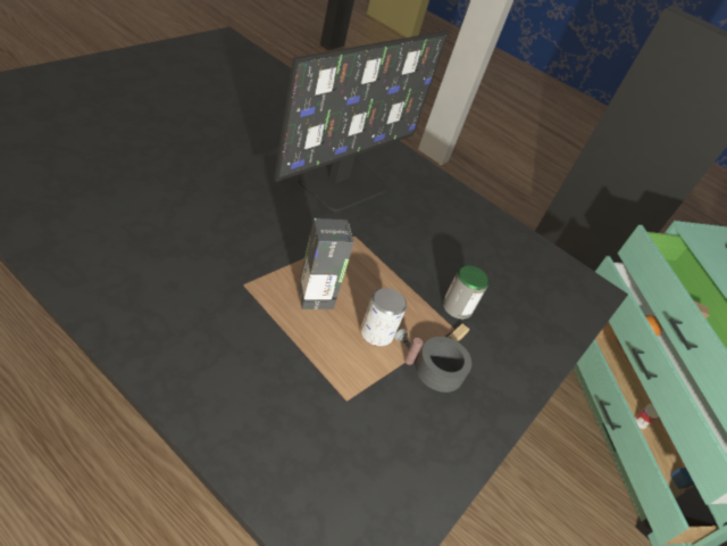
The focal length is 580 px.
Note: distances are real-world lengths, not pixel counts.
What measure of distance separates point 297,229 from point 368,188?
11.00 inches

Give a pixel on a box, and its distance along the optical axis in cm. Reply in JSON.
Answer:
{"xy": [325, 263], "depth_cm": 116.8}

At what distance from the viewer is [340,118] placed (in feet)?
4.602

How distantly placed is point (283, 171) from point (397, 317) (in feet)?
1.538

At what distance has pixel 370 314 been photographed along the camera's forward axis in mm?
1191

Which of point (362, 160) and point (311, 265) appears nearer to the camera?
point (311, 265)

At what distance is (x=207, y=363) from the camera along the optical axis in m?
1.110

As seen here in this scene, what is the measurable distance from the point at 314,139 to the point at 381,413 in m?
0.662

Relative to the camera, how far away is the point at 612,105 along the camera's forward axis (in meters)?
2.244

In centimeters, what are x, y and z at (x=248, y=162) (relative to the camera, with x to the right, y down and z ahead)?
(-31.4, -30.2, 158.2)

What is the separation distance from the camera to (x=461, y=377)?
1.171 metres

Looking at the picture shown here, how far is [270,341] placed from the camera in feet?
3.873

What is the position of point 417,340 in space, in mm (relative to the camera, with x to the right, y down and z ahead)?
(110, 138, 1183)

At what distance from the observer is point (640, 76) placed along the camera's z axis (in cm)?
214.0

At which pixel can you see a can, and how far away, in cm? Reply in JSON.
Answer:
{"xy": [465, 291], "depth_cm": 129.0}

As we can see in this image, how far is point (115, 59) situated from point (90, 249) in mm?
836

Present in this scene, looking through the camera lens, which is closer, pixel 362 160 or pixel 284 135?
pixel 284 135

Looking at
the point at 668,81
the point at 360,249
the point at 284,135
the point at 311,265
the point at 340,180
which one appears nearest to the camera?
the point at 311,265

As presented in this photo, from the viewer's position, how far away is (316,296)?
1.236 m
